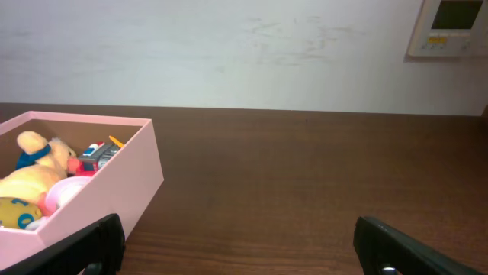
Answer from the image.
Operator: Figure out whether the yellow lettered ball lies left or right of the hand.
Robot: Left.
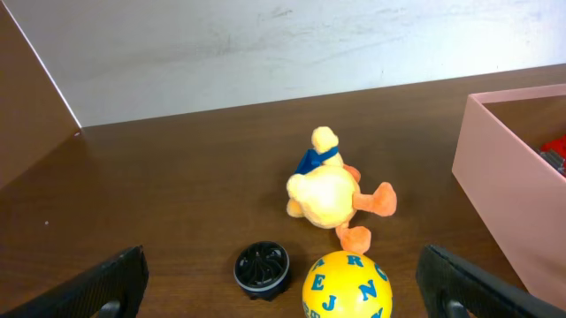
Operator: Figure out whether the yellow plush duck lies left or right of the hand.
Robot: Right.
